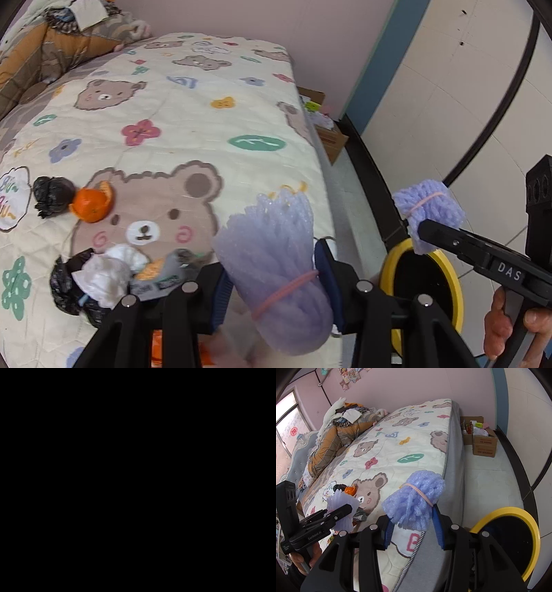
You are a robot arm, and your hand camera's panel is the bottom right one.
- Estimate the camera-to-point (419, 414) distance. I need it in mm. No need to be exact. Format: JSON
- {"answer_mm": 843}
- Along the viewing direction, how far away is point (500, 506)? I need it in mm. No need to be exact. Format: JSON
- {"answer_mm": 646}
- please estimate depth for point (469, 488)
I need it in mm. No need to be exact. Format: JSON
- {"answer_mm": 858}
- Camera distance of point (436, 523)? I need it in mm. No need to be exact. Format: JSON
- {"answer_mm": 89}
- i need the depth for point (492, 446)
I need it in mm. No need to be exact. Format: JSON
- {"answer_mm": 881}
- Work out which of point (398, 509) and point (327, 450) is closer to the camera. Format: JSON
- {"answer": "point (398, 509)"}
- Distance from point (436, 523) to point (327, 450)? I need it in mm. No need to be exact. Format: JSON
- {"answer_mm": 1410}
